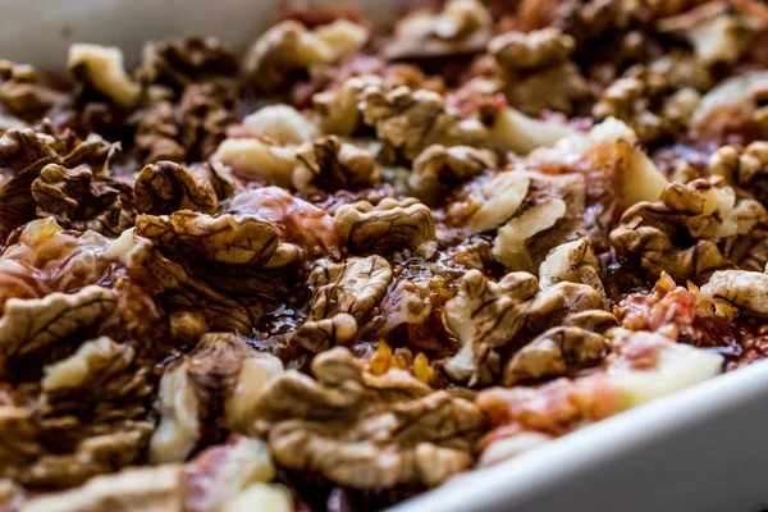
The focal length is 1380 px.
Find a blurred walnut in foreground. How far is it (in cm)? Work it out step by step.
Pixel: (366, 425)
Opposite edges: (259, 407), (474, 440)
Size in pixels = sqrt((474 - 259)**2 + (440 - 407)**2) = 218 px
Physical size ~ 3.2 cm
Depth = focal length * physical size / size in pixels = 1380 * 3.2 / 218 = 20.3 cm
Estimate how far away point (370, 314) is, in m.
0.230
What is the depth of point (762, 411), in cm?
20.8
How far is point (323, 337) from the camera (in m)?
0.222
